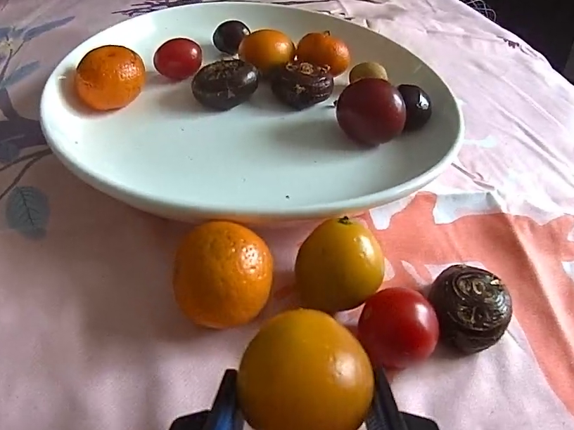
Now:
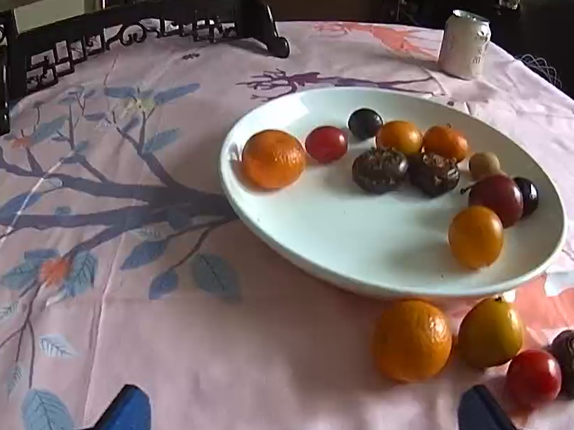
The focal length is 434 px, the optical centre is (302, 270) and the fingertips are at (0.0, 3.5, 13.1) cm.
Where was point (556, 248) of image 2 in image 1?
[443, 160]
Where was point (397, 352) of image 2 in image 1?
[187, 286]
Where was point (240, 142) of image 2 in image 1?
[73, 61]
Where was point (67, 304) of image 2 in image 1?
out of view
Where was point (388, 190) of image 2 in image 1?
[234, 102]
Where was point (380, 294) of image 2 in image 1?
[196, 217]
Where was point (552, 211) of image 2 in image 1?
[446, 122]
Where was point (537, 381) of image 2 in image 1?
[398, 331]
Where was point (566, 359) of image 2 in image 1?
[448, 303]
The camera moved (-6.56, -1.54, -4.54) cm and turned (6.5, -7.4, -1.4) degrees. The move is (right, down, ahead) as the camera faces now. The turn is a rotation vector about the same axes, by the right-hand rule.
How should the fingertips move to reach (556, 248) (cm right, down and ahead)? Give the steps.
Match in image 1: (443, 160)
Lens distortion: too large to triangulate
Estimated depth ~ 24.2 cm
Right of the camera ~ 16.2 cm
Down from the camera ~ -1.4 cm
From the fingertips = (right, down, depth) - fingertips = (16.2, -1.4, 24.2) - (0.0, 3.5, 13.1) = (16.2, -4.9, 11.1) cm
Between the fingers? no
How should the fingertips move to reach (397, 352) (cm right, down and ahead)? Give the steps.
Match in image 1: (187, 286)
Lens distortion: small
With the camera's turn undone = (187, 286) rotated by (-6.5, 7.4, 1.4) degrees = (244, 333)
Parallax in x = 244 - 397 = -153 px
Pixels from centre = 244 - 302 = -58 px
Depth = (focal length * move right - pixels from centre * move ahead) / parallax = (434 * (-6.56) - (-58) * (-4.54)) / (-153) = (-2847.04 - 263.32) / (-153) = -3110.36 / (-153) = 20.3 cm
Right of the camera ~ 4.6 cm
Down from the camera ~ 4.0 cm
From the fingertips = (right, down, depth) - fingertips = (4.6, 4.0, 20.3) - (0.0, 3.5, 13.1) = (4.6, 0.5, 7.2) cm
Between the fingers? no
